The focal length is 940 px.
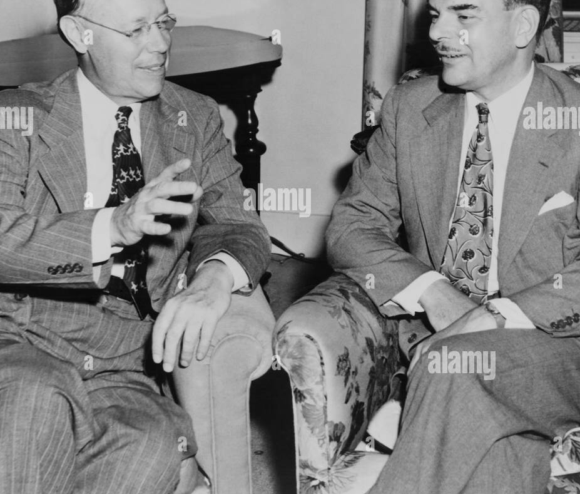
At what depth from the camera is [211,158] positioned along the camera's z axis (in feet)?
6.23

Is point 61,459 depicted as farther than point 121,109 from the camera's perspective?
No

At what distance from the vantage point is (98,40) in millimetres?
1728

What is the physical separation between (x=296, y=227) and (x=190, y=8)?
89 cm

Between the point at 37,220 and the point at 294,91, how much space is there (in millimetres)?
1905

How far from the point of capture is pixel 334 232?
74.6 inches

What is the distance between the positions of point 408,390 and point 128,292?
0.57 meters

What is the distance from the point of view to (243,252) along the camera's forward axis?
69.5 inches

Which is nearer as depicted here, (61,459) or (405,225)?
(61,459)

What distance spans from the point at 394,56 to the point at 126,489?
1.83 m

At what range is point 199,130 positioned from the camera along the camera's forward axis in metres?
1.88

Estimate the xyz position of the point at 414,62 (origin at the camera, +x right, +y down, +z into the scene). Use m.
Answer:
(0.36, -0.54, 2.74)

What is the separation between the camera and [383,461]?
1.59 meters

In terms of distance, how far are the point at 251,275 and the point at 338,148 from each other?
1.72 metres

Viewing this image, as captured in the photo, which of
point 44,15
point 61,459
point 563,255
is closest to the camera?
point 61,459

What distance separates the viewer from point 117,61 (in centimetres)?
173

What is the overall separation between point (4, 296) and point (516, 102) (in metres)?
1.03

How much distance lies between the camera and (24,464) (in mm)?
1380

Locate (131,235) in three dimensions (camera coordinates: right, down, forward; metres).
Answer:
(-0.27, -0.02, 1.57)

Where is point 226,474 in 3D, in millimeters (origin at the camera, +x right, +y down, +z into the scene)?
(-108, 388, 1608)

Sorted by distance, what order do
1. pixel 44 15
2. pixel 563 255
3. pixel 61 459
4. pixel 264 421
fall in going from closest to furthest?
pixel 61 459 < pixel 563 255 < pixel 264 421 < pixel 44 15

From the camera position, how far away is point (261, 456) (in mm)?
2304
